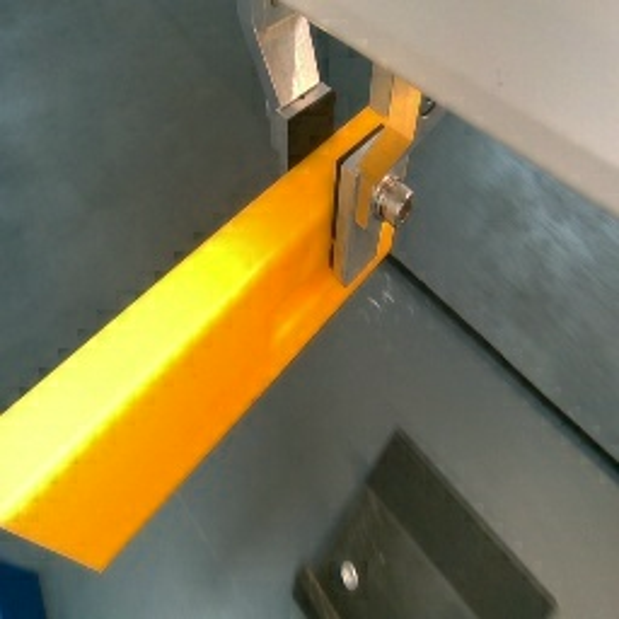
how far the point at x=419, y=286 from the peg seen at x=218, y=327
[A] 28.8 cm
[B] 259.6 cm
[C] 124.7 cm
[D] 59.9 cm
A
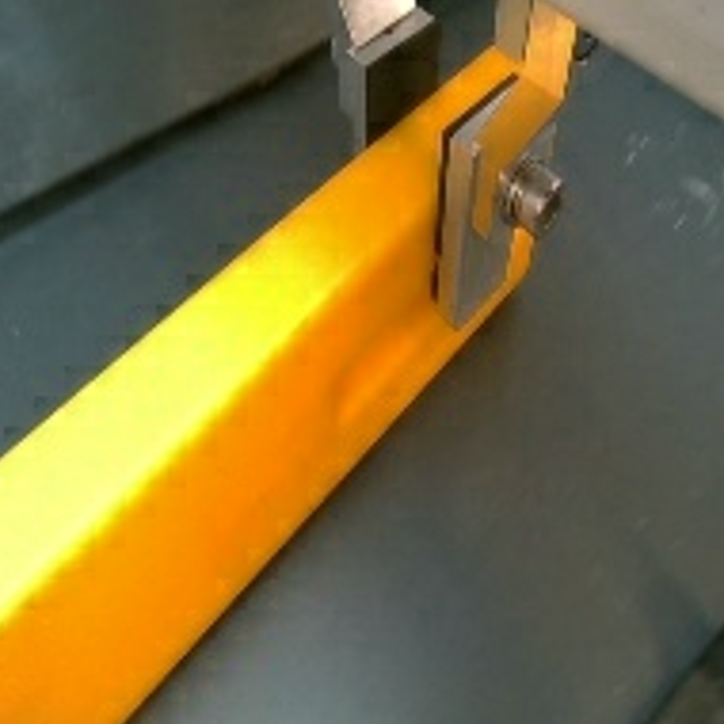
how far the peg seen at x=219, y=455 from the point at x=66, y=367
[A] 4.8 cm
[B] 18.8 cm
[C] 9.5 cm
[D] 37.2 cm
C
